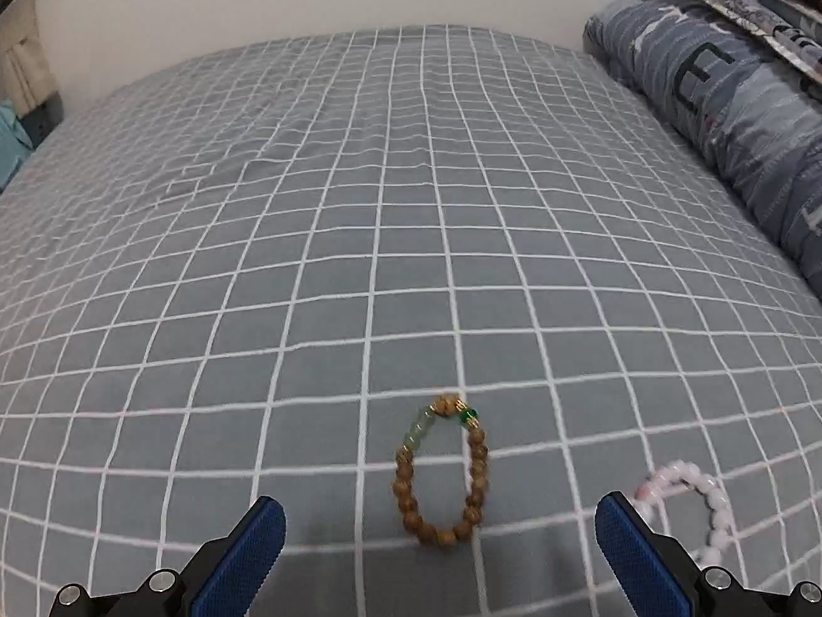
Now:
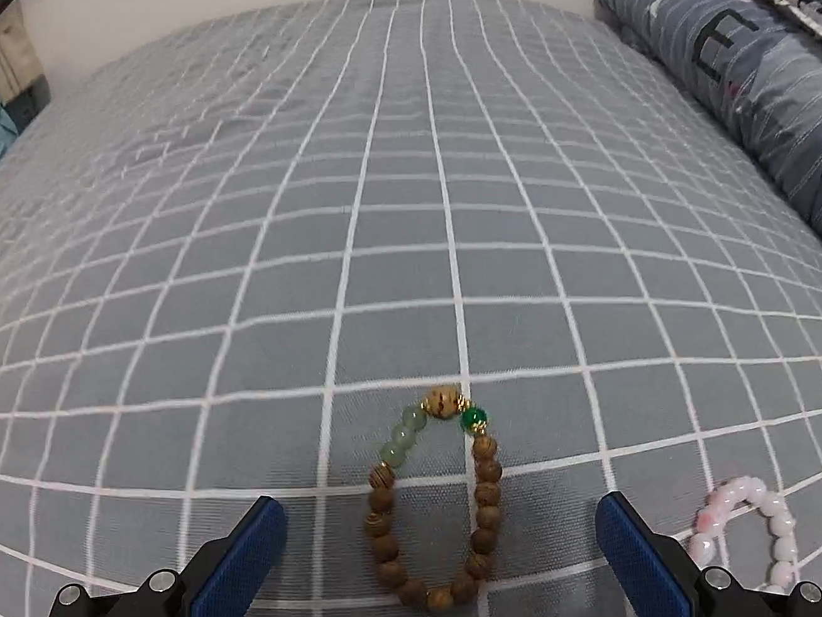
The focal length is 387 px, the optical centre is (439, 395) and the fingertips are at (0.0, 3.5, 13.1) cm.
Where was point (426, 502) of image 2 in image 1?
[435, 474]
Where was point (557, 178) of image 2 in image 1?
[537, 224]
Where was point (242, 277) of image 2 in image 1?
[287, 309]
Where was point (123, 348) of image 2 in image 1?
[183, 363]
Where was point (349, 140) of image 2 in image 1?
[364, 189]
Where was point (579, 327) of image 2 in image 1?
[548, 351]
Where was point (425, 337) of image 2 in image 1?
[432, 358]
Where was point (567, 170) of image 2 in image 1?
[547, 214]
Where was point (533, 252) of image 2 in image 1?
[515, 291]
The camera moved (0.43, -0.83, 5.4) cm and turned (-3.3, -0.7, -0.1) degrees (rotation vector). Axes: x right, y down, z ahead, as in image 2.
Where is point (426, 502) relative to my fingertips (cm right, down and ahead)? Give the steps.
Match in image 1: (435, 474)
Lens distortion: small
With the camera's turn undone = (435, 474) rotated by (3.3, 0.7, 0.1) degrees = (440, 451)
Parallax in y = 451 − 502 = -51 px
Pixels from centre = 451 − 395 = 56 px
Depth = (focal length × move down − pixels from centre × move ahead) ÷ parallax = (387 × (-0.83) − 56 × 5.4) ÷ (-51) = (-321.21 − 302.4) ÷ (-51) = -623.61 ÷ (-51) = 12.2 cm
Right of the camera = (x − centre x) × depth ÷ focal length = (426 − 439) × 12.2 ÷ 387 = -0.4 cm
Down from the camera = (y − centre y) × depth ÷ focal length = (502 − 395) × 12.2 ÷ 387 = 3.4 cm
From the fingertips = (right, down, depth) − fingertips = (-0.4, 3.4, 12.2) − (0.0, 3.5, 13.1) = (-0.4, -0.1, -0.9) cm
Between the fingers? yes
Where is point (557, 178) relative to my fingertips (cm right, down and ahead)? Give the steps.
Match in image 1: (537, 224)
Lens distortion: too large to triangulate
Depth ≈ 22.6 cm
Right of the camera ≈ 8.1 cm
Down from the camera ≈ -14.9 cm
From the fingertips = (right, down, depth) − fingertips = (8.1, -14.9, 22.6) − (0.0, 3.5, 13.1) = (8.1, -18.4, 9.5) cm
Between the fingers? no
